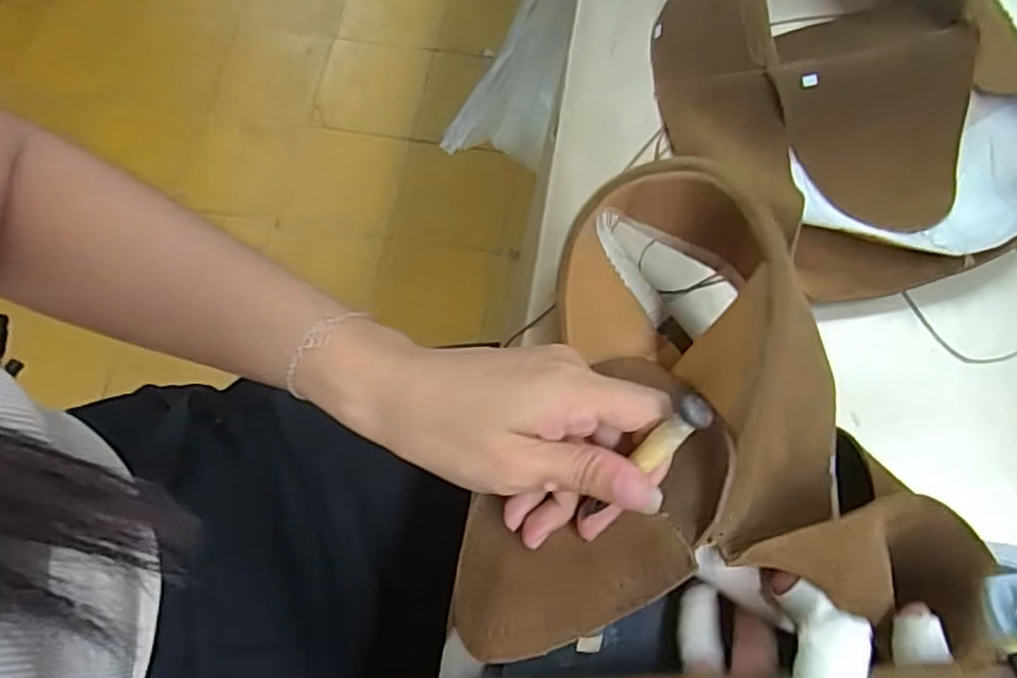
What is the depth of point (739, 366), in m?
0.249
